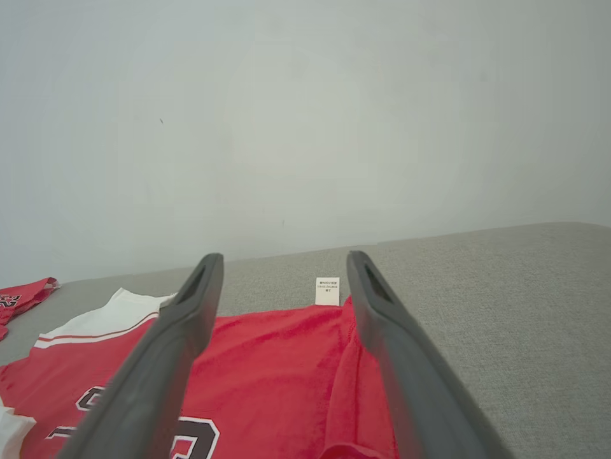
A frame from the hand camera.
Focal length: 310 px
Could you check if the spot at pixel (449, 138) is closer to the camera than 300 mm? Write 1 for yes and 0 for no.
0
Length of the straight line joining the spot at pixel (140, 297) and the spot at pixel (386, 203)? Roughly is fine. Tell me briefly.
About 457 mm.
Which is the more faraway one, the spot at pixel (240, 394) or the spot at pixel (585, 101)? Answer in a sentence.
That's the spot at pixel (585, 101).
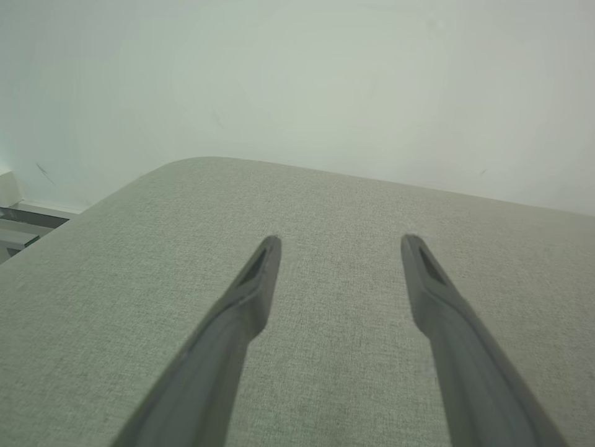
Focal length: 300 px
Could you check if the spot at pixel (494, 326) is closer to the camera than 110 mm? Write 1 for yes and 0 for no.
0
Length of the straight line joining the spot at pixel (494, 326) and the spot at pixel (267, 182)? Roughly is fine. Tell me briefly.
About 325 mm.
Which is the more faraway one, the spot at pixel (124, 410) or the spot at pixel (189, 315)? Answer in a sentence.
That's the spot at pixel (189, 315).
